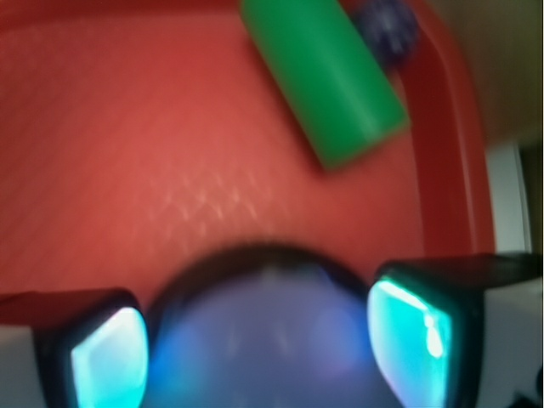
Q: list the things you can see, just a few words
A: red tray, green cylinder, small dark purple thing, gripper
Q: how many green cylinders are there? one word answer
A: one
Q: is the camera less than 3.7 cm away from point column 349, row 121
Reply YES or NO.
A: NO.
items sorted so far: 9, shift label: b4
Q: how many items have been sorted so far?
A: 9 items
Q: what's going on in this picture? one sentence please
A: a gripper with glowing blue-green fingertips is over a red tray that has a green cylinder and a small dark purple object near its edge.
Q: Find the distance between the green cylinder at pixel column 323, row 80 and the camera.
A: Maybe 7 cm.
